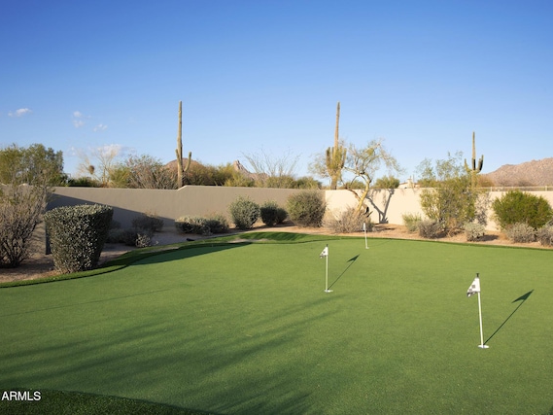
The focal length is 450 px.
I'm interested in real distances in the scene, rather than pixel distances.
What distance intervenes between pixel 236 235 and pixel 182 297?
12.2m

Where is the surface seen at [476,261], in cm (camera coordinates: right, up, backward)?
(561, -153, -1253)

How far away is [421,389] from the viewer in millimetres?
4615

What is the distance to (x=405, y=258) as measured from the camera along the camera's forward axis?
13.3m

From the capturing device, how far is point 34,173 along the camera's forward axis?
13.4m

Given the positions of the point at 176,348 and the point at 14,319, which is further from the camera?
the point at 14,319

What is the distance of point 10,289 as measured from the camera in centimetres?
973

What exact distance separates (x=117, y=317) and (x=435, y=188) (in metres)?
18.0

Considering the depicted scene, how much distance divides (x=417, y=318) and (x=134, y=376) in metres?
4.37

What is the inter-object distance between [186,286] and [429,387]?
627 cm

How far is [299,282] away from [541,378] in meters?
5.71

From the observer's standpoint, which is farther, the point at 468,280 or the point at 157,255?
the point at 157,255

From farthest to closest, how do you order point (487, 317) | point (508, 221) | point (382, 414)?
point (508, 221) > point (487, 317) > point (382, 414)

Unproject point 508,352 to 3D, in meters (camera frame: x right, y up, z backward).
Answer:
(2.93, -1.83, -5.63)

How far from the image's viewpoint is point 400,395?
449 cm

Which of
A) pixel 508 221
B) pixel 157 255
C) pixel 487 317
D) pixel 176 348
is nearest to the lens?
pixel 176 348

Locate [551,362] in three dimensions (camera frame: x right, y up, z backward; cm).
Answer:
(326, -183, -529)

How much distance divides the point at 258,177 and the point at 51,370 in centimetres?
4021

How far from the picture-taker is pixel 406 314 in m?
7.34

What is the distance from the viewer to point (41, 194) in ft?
42.2

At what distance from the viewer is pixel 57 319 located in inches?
287

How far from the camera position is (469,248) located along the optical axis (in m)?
15.4
